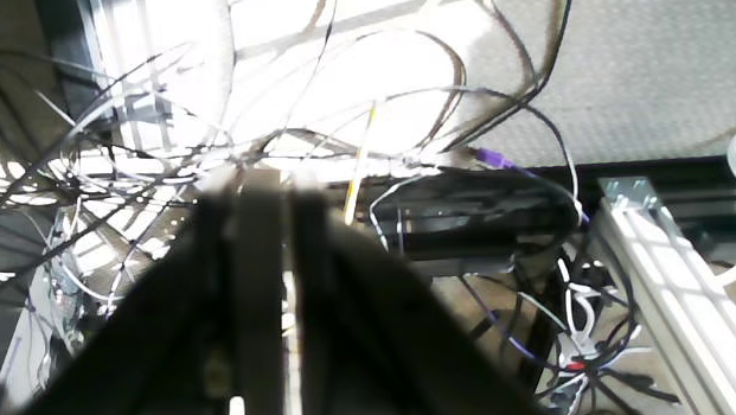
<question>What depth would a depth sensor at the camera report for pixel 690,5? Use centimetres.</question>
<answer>70</answer>
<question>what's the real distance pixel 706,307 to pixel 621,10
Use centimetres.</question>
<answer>30</answer>
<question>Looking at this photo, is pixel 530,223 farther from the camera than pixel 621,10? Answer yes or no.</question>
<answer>yes</answer>
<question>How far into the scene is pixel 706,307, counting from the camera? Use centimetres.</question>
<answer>67</answer>
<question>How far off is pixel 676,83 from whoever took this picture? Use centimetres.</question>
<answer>76</answer>
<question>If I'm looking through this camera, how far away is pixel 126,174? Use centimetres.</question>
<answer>73</answer>
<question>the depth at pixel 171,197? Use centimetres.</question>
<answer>76</answer>
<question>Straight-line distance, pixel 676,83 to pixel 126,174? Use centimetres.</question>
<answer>62</answer>
